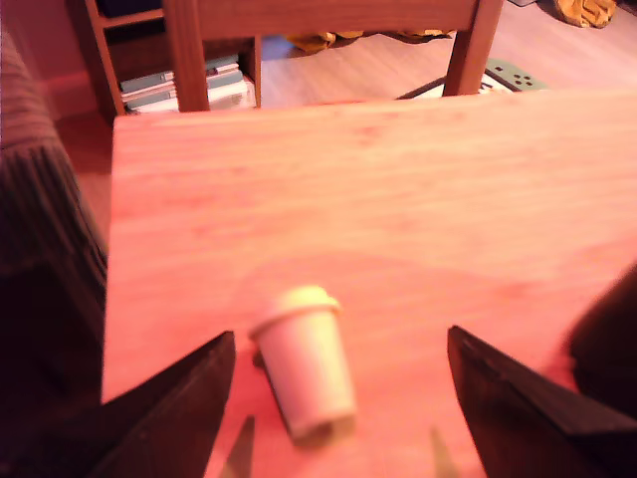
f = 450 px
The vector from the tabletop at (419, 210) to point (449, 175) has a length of 3.7cm.
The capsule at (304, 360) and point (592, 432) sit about 9.6cm from each other.
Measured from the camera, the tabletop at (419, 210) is 24.4cm away.
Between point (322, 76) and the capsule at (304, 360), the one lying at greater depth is point (322, 76).
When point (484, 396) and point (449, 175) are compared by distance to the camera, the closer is point (484, 396).
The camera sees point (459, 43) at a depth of 47.9cm.
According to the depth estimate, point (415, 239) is 23.0cm from the camera.
